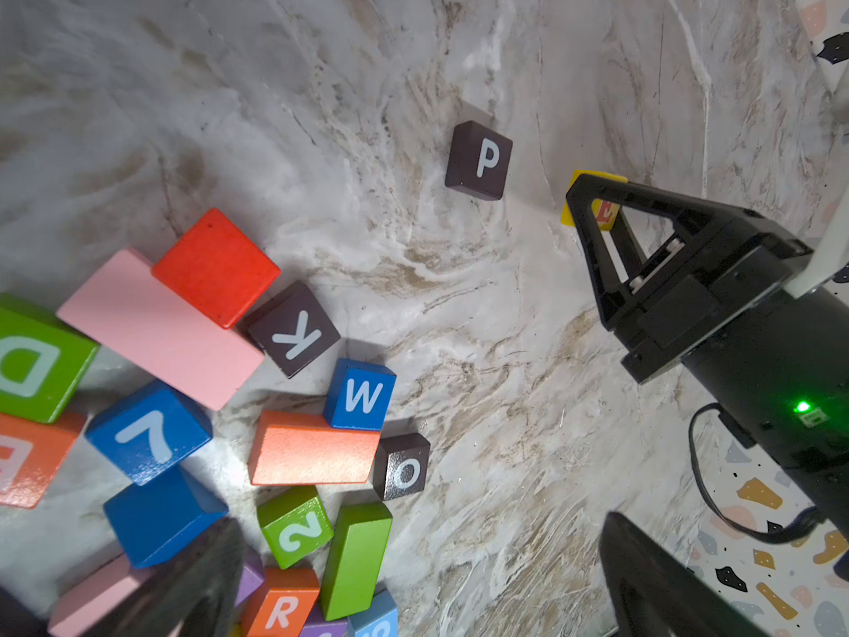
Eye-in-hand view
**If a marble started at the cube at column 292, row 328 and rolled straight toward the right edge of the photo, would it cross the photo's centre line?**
yes

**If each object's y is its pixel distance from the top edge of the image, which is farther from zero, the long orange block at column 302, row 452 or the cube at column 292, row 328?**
the long orange block

